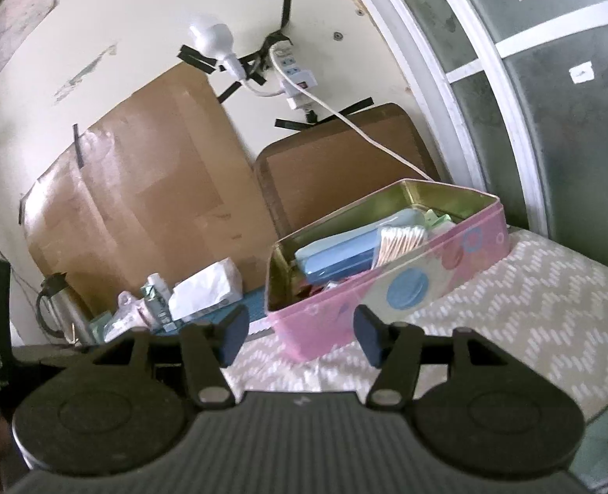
closest to cam between point column 316, row 474 and point column 297, row 261?
(A) point column 316, row 474 (B) point column 297, row 261
(A)
Tell me which of point column 401, row 36 and point column 505, row 300 is more distant from the lens.
(A) point column 401, row 36 (B) point column 505, row 300
(A)
What's the depth of point column 209, row 157 in this frame?
(A) 28.6 cm (B) 57.6 cm
(B)
From this vantage point, how far off is point column 422, row 131?
(A) 57.7 cm (B) 33.8 cm
(A)
How far off is point column 269, row 212 from whoever took this picture?
(A) 36.7 cm (B) 102.8 cm (C) 61.4 cm
(C)
